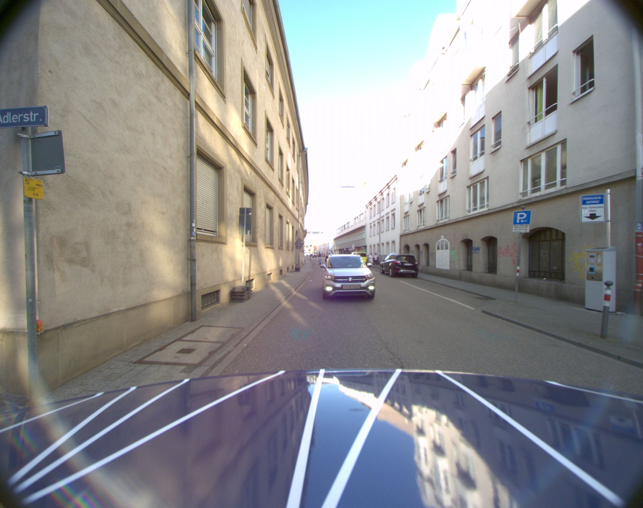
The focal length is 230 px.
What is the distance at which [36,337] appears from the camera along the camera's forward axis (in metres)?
2.43

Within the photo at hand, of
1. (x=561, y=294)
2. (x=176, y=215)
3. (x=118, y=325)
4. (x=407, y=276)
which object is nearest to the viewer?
(x=118, y=325)

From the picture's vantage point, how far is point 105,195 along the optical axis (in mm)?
3175

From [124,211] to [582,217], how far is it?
33.9 ft

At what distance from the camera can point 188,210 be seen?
15.7ft

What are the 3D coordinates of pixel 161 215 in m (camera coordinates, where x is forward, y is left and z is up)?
(4.23, 3.02, 0.77)

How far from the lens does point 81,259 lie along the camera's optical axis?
287 cm

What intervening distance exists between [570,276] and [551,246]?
11.0 ft

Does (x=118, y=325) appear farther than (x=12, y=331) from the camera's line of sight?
Yes

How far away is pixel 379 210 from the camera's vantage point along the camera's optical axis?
107 feet

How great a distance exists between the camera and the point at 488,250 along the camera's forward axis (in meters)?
11.2

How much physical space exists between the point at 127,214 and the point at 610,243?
35.1 ft

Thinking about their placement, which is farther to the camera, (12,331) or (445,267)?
(445,267)

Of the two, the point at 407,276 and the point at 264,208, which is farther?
the point at 407,276

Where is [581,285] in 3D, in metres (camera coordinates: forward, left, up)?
(6.70, -7.67, -0.86)

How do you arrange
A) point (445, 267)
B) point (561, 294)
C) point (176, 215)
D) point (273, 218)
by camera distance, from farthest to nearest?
point (445, 267)
point (273, 218)
point (561, 294)
point (176, 215)

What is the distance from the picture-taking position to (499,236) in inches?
391

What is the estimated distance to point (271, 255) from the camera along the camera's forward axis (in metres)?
12.0

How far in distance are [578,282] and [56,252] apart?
11585 mm

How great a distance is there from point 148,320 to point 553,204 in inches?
462

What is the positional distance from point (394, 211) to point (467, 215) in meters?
13.2

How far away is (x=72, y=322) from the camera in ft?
9.08

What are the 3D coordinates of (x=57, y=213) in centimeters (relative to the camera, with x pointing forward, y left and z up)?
(262, 307, 50)
